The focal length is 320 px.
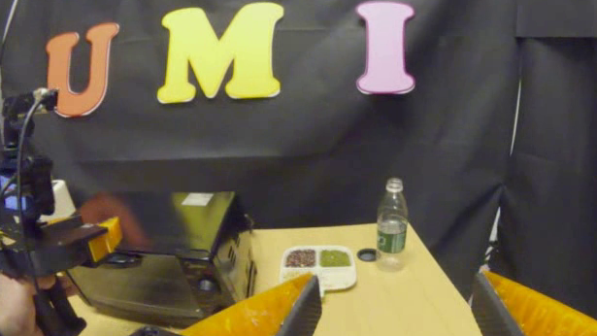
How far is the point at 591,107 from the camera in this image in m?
0.487

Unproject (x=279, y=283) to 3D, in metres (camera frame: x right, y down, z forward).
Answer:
(-0.052, 0.257, 0.587)

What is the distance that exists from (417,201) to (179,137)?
0.745 meters

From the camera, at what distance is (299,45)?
31.35 inches

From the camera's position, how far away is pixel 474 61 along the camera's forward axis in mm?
774

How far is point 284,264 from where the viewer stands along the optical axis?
2.053 ft

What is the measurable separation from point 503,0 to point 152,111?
1.152m

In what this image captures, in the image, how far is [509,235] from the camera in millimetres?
833

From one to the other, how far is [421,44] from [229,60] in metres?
0.547

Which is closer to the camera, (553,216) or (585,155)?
(585,155)

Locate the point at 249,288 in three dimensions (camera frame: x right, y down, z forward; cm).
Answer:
(-10.5, 25.3, 54.5)

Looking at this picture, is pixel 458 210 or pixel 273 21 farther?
pixel 458 210

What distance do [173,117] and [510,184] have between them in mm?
1068

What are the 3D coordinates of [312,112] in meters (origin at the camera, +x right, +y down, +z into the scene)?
(0.033, -0.170, 0.831)

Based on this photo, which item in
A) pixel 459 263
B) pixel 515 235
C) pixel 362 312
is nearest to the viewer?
pixel 362 312

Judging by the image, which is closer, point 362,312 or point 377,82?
point 362,312

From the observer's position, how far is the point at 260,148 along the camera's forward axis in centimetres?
85.6

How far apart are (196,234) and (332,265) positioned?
0.983 ft

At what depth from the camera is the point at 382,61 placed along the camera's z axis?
0.786 meters

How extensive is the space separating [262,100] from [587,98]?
34.06 inches

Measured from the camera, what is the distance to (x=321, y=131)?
2.760 ft

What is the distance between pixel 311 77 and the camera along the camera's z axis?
812 mm

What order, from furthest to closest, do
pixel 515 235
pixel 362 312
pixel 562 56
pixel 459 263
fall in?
1. pixel 459 263
2. pixel 515 235
3. pixel 562 56
4. pixel 362 312
